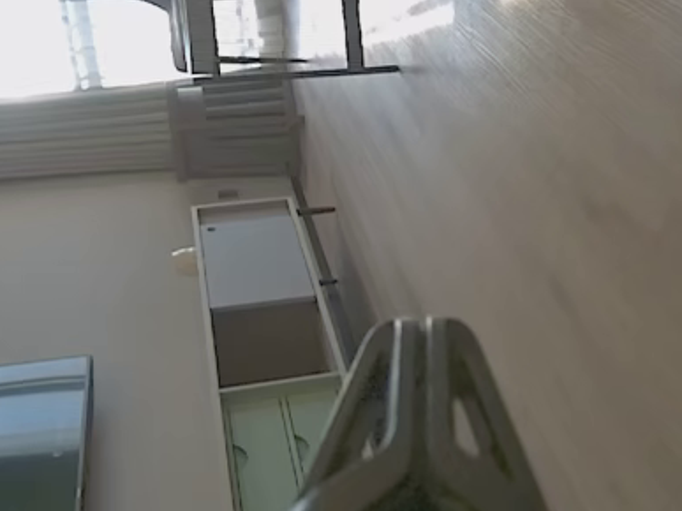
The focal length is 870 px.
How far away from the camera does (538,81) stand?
116.0cm

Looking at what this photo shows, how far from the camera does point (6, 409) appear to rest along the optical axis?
2.647m

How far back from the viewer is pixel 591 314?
110.1 centimetres

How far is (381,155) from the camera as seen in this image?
2.172 metres

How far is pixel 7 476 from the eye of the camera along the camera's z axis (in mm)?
2440

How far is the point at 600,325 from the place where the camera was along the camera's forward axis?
1083 mm

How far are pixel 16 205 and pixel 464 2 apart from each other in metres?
2.764

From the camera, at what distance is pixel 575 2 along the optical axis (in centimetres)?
101.9

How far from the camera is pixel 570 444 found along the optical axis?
4.047 ft

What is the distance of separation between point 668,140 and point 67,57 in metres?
3.411

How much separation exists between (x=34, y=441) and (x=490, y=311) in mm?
1591

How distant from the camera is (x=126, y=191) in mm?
3762

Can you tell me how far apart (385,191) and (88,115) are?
77.74 inches

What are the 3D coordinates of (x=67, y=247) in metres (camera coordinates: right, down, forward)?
(-1.053, -0.038, 3.455)

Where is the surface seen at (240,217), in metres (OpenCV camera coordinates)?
(-0.327, -0.129, 2.878)

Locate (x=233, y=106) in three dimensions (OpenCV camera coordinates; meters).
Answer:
(-0.439, -0.618, 3.572)
